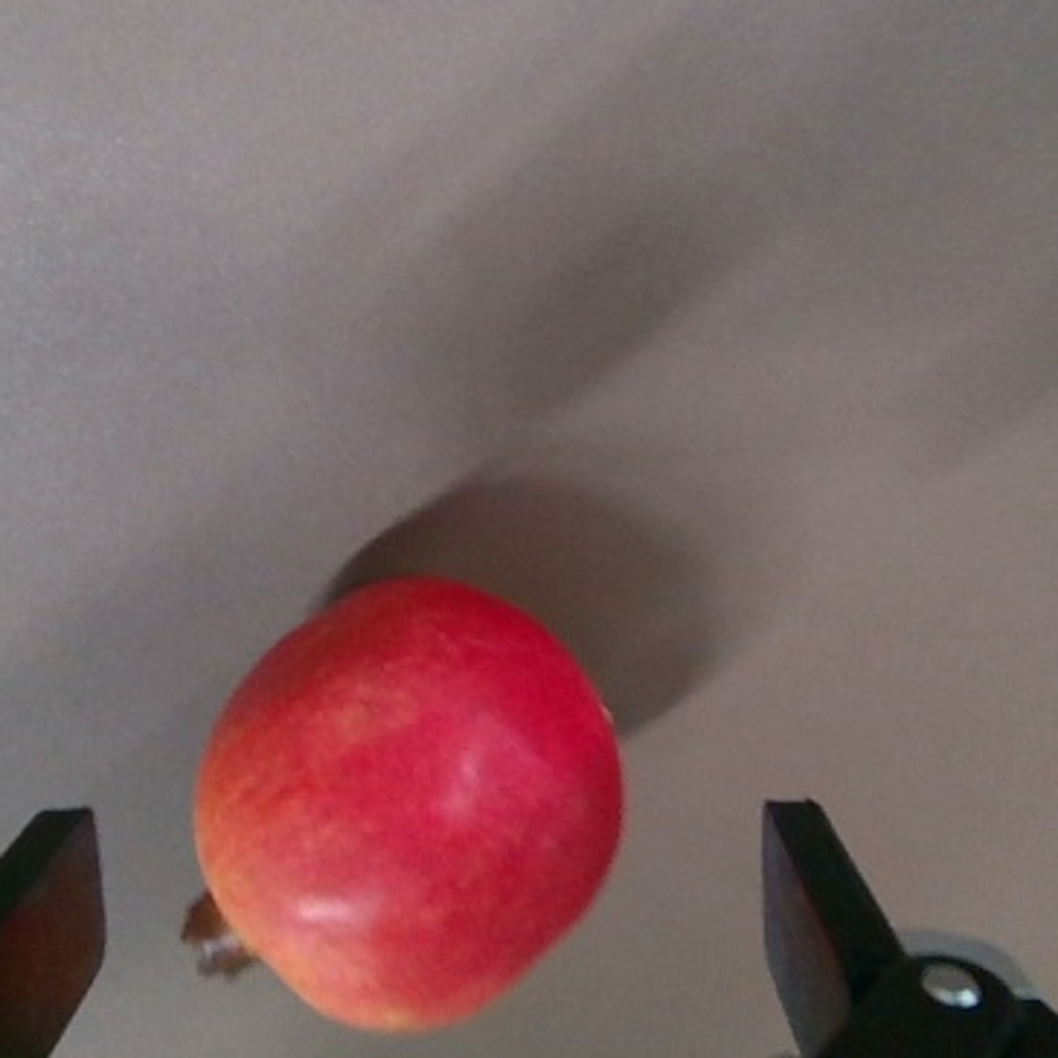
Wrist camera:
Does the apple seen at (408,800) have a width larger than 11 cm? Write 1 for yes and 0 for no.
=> 0
